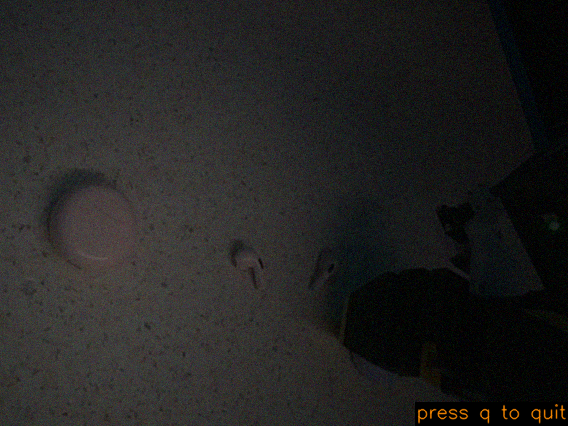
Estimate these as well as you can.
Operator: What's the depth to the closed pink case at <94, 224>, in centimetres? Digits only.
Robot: 30.0
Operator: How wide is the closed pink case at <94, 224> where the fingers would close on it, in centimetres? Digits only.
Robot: 4.8
